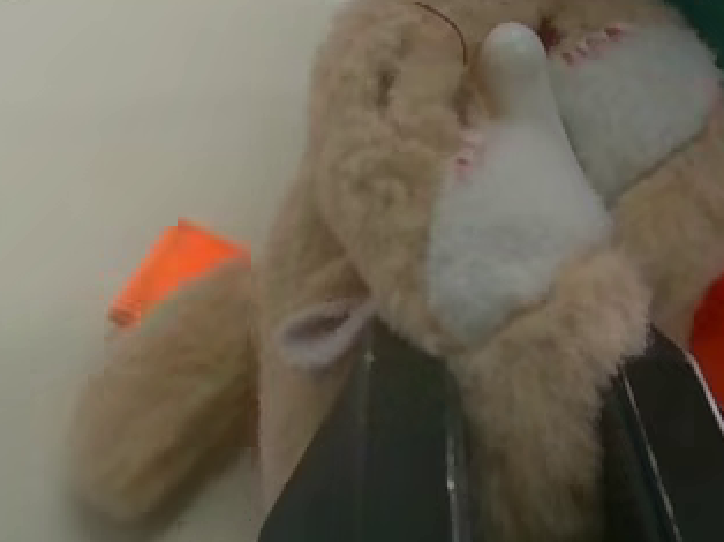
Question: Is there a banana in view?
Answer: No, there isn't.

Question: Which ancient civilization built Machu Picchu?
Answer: The Inca

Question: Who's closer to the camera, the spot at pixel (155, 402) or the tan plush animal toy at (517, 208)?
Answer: tan plush animal toy at (517, 208)

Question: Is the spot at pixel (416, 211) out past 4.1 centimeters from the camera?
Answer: Yes

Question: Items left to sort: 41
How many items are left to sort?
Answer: 41 items

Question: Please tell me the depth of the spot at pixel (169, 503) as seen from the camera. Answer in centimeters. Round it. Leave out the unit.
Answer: 13

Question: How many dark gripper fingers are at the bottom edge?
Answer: Two.

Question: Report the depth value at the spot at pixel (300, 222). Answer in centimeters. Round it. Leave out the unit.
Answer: 10

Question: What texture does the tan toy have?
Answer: It has a soft, fuzzy, fur-like texture.

